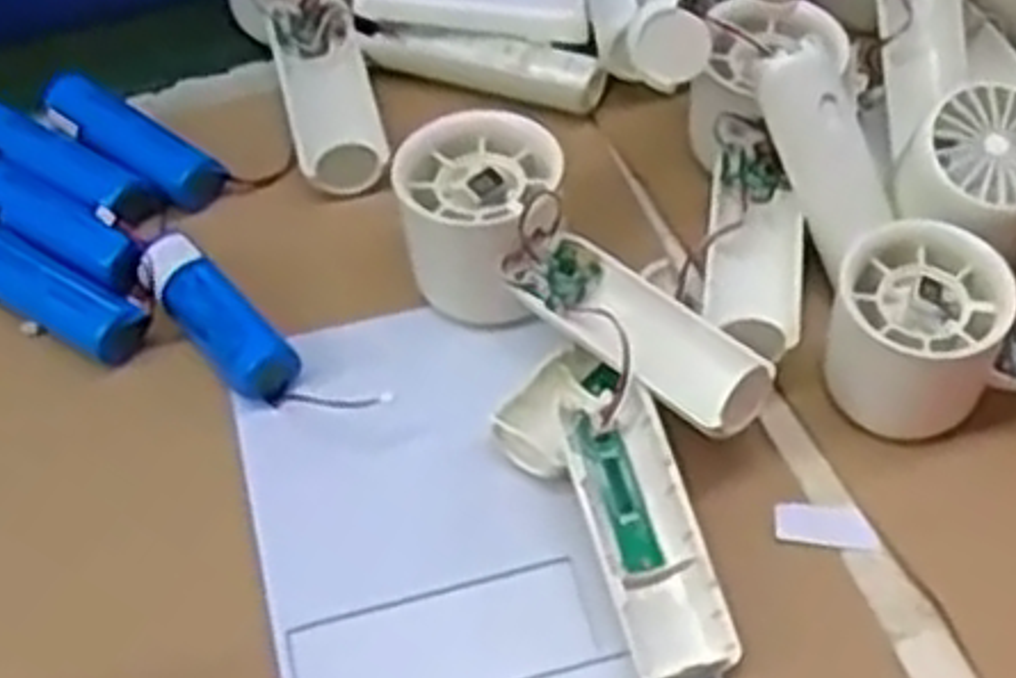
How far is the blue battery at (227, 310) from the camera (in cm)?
49.1
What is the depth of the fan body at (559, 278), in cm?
48.0
